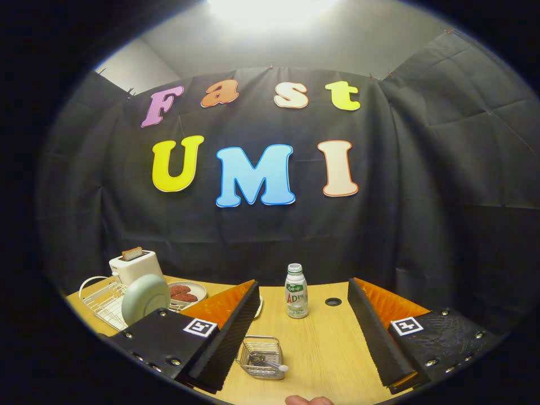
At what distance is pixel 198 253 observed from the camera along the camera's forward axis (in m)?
0.78

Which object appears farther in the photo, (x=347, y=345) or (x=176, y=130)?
(x=176, y=130)

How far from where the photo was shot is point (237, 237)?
0.78 metres

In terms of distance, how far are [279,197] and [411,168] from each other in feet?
2.04

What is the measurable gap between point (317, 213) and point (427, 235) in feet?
1.65

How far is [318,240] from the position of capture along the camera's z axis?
0.76 metres

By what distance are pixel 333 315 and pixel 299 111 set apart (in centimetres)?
98.0

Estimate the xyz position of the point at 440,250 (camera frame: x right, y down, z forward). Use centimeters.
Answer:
(66.0, 21.5, 46.9)

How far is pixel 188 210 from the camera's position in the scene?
0.79 meters

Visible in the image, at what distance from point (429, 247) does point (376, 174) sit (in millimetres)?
456

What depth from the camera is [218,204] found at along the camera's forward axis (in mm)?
792

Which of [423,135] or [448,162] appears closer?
[448,162]

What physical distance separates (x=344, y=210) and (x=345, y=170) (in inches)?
8.09

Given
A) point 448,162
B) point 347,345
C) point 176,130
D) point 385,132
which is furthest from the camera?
point 176,130

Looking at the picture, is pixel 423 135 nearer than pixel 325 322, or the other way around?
pixel 325 322

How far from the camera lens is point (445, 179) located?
0.47 m

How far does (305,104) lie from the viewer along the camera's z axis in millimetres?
808

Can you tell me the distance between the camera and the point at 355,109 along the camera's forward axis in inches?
31.12

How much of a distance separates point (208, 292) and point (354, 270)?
64.7 centimetres

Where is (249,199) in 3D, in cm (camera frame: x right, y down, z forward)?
(-8.9, -1.5, 78.9)

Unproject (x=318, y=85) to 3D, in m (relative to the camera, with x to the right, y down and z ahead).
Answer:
(0.224, -0.764, 0.812)

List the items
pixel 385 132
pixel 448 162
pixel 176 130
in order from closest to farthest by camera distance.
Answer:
pixel 448 162
pixel 385 132
pixel 176 130

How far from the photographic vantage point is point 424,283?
0.50m
